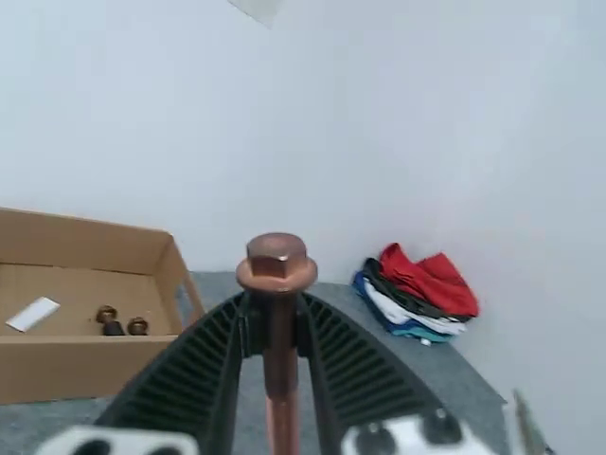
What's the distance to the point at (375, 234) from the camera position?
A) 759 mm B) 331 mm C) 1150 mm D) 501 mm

A

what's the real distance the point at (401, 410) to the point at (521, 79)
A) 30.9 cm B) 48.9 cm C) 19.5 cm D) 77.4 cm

D

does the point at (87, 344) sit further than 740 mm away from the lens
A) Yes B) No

B

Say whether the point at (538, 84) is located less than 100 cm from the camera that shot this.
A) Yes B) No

A

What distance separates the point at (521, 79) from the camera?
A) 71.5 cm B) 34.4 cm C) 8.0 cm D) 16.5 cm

A

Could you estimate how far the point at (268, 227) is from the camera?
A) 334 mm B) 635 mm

B

